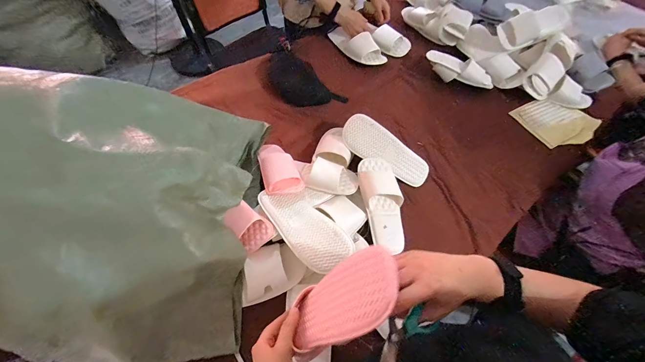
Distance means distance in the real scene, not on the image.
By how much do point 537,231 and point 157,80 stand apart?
2.460 metres

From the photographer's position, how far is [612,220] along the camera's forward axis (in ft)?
2.563

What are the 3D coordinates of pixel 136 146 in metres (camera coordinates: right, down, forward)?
(-0.350, -0.065, 0.516)

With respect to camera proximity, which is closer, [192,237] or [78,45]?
[192,237]

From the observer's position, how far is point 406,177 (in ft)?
2.488

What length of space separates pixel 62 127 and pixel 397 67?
981 millimetres

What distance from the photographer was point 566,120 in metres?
0.894

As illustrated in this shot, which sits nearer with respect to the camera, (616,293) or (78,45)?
(616,293)

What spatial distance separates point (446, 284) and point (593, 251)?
2.713 ft

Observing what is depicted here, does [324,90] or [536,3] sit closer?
[324,90]

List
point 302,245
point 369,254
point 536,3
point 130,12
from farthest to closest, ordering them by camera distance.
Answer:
point 130,12
point 536,3
point 302,245
point 369,254

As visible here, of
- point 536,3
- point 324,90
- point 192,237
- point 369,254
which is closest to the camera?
point 369,254

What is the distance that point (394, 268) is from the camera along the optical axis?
0.317m

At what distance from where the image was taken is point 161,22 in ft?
6.282

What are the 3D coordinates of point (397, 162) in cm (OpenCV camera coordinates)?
(20.9, -5.1, 76.0)

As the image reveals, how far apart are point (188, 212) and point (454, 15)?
3.754 ft

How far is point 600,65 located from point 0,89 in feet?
5.234

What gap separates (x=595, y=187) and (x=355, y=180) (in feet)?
2.399

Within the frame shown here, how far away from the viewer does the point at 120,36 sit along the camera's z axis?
2041 millimetres

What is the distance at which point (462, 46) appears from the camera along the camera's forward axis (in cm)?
104.8

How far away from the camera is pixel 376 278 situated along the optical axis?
1.066 feet

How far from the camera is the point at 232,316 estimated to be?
1.940 ft

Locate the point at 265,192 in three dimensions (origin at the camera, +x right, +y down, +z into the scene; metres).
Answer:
(-0.143, 0.029, 0.682)
